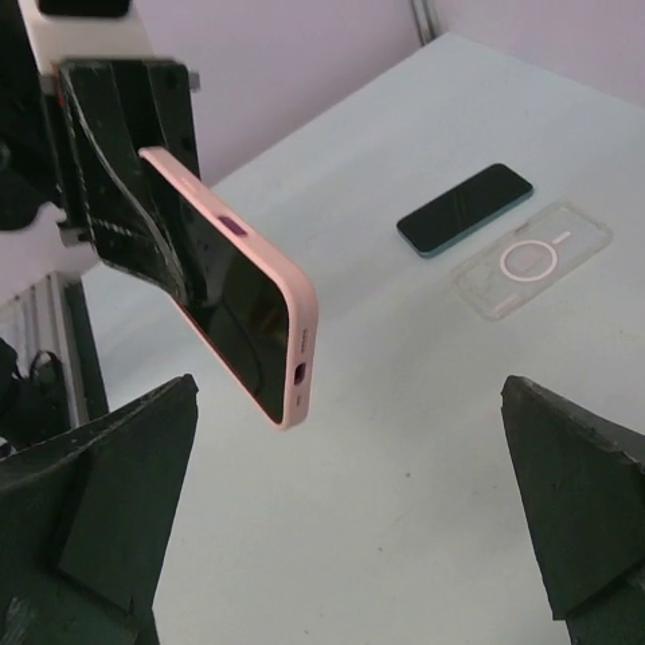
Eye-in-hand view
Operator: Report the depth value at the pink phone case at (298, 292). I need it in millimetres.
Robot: 180 millimetres
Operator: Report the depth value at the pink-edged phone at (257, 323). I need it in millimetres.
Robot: 203 millimetres
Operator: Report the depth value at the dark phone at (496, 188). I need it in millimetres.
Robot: 590 millimetres
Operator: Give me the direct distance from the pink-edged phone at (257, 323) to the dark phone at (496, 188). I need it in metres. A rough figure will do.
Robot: 0.46 metres
